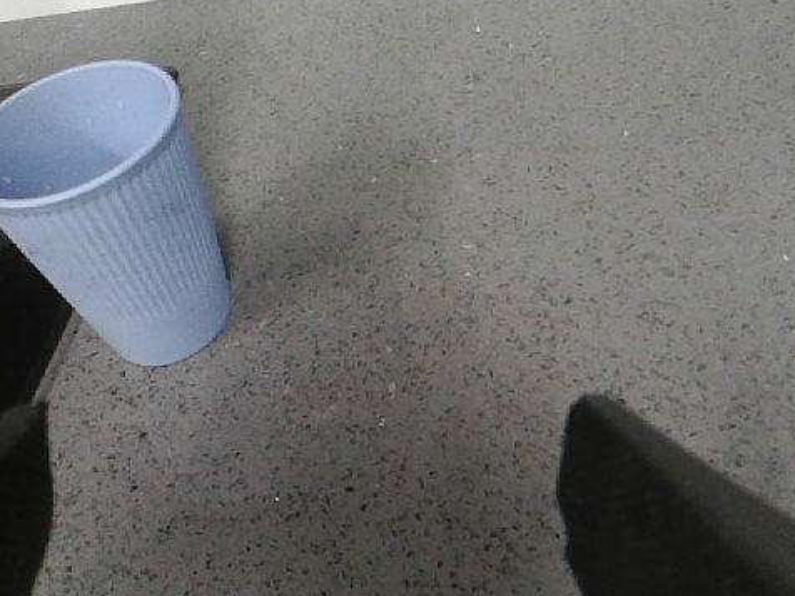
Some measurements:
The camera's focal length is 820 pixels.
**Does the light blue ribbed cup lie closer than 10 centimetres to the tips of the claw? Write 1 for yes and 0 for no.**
0

